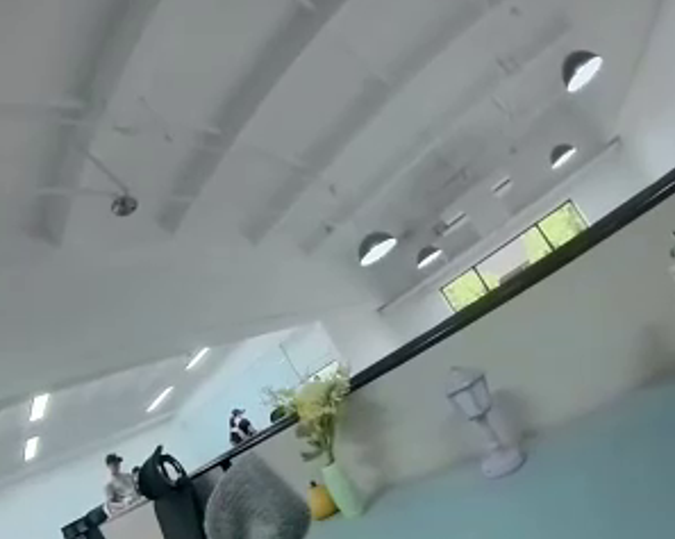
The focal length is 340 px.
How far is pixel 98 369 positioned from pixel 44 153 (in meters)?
1.775

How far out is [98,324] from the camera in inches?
97.65

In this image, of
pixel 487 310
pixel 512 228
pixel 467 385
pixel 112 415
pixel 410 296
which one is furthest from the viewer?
pixel 410 296

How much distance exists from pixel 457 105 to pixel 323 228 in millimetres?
2606

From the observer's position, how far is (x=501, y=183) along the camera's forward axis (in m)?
5.798

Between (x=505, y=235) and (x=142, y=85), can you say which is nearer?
(x=142, y=85)

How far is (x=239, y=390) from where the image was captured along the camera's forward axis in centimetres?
498.9

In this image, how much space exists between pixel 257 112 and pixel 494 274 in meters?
4.450

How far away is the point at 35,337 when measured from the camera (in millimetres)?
1973

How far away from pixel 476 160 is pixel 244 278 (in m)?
4.013

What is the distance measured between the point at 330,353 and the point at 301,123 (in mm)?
3219

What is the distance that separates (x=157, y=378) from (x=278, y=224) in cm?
292.4

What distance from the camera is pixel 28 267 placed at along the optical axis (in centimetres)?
226.4

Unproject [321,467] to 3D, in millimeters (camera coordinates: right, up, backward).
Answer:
(-18, -406, -639)

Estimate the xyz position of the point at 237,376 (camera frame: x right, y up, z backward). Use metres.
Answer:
(-1.568, -1.657, -5.129)

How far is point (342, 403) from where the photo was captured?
72.3 cm

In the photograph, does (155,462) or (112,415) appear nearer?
(155,462)

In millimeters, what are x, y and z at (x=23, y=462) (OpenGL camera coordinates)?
(-4573, -2526, -3110)

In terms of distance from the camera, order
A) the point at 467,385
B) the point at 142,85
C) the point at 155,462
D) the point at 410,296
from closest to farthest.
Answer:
the point at 467,385, the point at 155,462, the point at 142,85, the point at 410,296

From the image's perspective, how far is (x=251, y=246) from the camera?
16.158ft

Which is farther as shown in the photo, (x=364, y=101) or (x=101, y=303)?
(x=364, y=101)

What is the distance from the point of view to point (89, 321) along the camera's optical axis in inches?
95.55

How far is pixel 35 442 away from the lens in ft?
10.757
